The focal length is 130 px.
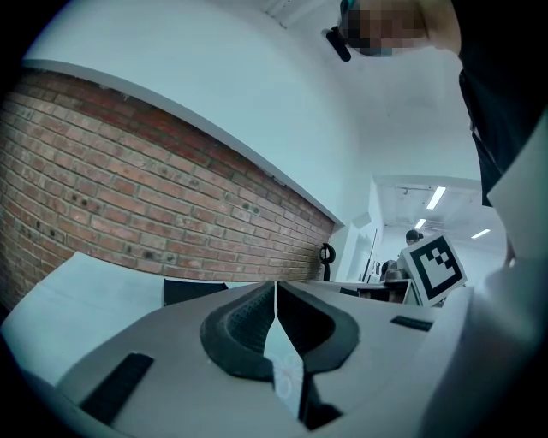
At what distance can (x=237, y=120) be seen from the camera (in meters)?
0.457

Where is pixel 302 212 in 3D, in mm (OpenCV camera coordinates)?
(226, -47, 1038)

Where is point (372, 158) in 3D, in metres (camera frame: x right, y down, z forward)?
(1.348, -0.823, 1.435)

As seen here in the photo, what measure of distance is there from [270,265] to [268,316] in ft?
2.669

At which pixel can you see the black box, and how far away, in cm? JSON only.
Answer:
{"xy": [193, 292], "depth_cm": 36.0}

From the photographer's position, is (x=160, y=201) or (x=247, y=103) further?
(x=247, y=103)

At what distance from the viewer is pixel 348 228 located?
136.2cm

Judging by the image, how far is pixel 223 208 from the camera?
0.614m

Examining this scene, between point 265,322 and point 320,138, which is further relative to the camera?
point 320,138

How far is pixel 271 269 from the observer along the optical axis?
88.5 cm

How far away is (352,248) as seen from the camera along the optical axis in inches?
59.82

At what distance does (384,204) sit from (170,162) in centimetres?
587.8

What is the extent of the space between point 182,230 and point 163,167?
0.930ft

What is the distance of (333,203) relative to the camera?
1.101 meters

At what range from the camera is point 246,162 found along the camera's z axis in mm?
660

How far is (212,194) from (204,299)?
22.98 inches

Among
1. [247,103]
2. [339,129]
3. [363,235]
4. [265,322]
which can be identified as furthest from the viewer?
[363,235]

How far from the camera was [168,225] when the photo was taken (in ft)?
1.495
